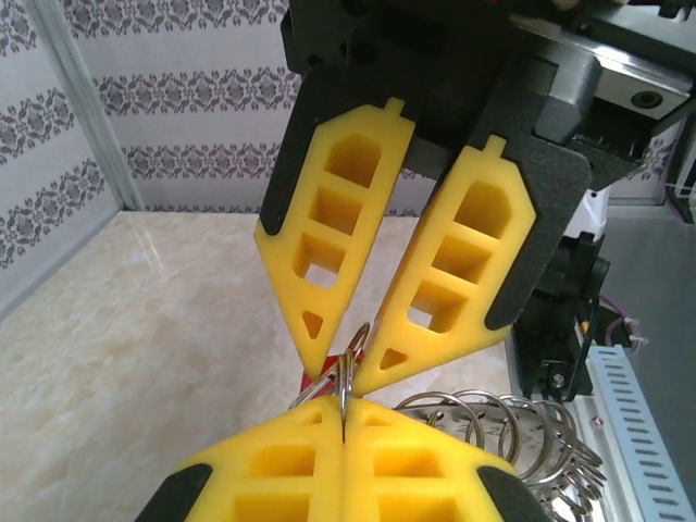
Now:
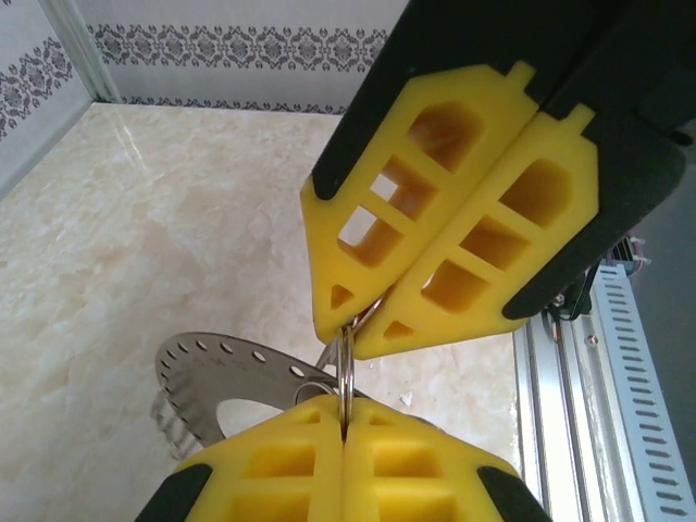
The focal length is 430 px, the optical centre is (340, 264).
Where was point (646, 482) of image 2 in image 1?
out of view
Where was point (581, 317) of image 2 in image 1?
[583, 398]
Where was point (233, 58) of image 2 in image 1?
[246, 170]
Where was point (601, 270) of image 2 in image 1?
[599, 350]
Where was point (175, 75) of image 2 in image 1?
[194, 186]
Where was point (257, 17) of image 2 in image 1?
[267, 136]
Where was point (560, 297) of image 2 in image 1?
[558, 377]
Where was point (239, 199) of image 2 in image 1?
[247, 293]
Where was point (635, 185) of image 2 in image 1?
moved
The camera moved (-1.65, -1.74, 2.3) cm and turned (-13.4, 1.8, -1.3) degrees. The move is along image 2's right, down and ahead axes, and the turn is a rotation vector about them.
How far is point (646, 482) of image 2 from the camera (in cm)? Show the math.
In image 1: out of view, so can't triangulate
Depth ~ 34.7 cm
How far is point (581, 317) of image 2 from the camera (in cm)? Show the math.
In image 1: (583, 398)
Lens distortion: small
With the camera's turn undone = (583, 398) rotated by (13.4, -1.8, 1.3) degrees = (554, 297)
Disparity in x = 554 - 581 = -27 px
Pixels from centre = 554 - 340 = 214 px
Depth = (focal length * move right - pixels from centre * move ahead) / disparity = (430 * (-1.65) - 214 * 2.3) / (-27) = (-709.5 - 492.2) / (-27) = -1201.7 / (-27) = 44.5 cm
